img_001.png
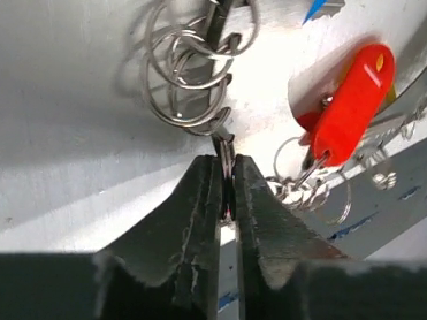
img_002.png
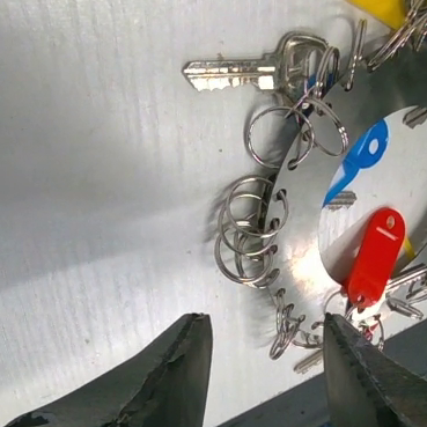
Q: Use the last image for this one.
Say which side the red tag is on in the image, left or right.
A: right
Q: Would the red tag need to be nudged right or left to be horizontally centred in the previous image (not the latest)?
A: left
